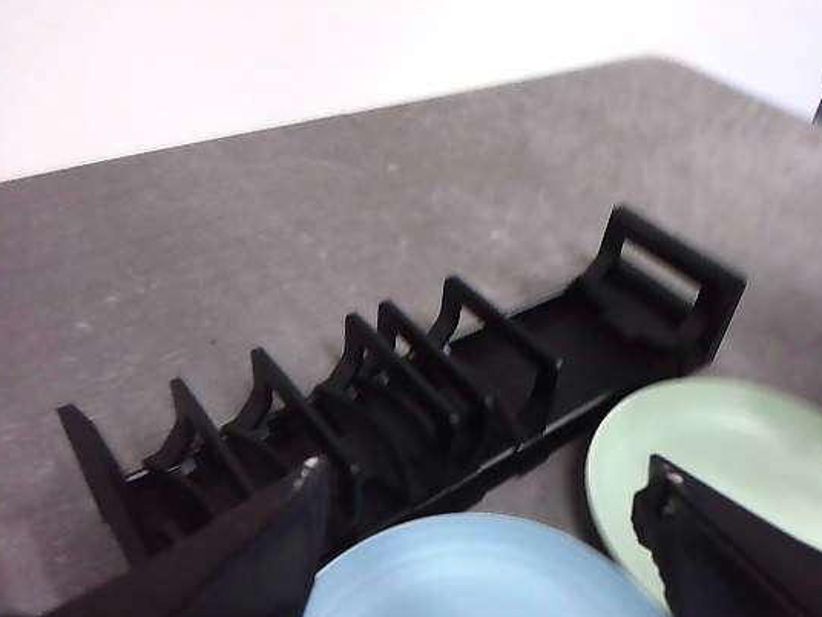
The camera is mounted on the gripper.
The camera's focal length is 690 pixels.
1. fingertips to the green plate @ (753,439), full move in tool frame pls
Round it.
It's 18 centimetres to the right, 16 centimetres down and 30 centimetres forward in the gripper's frame.
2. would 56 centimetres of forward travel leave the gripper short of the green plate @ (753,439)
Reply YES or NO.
NO
